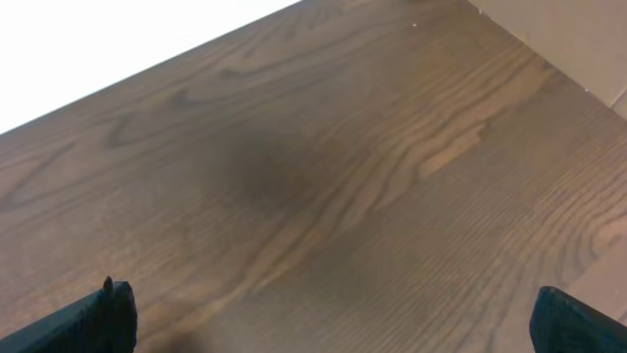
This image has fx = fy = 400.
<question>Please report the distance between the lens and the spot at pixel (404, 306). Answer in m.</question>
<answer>0.398 m</answer>
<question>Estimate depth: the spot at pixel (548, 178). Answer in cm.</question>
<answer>46.6 cm</answer>
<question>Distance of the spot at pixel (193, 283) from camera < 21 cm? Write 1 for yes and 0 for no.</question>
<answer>0</answer>
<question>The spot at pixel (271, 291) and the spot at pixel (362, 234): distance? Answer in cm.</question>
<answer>11.2 cm</answer>
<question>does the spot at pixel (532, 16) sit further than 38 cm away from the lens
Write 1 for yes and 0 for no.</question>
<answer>1</answer>
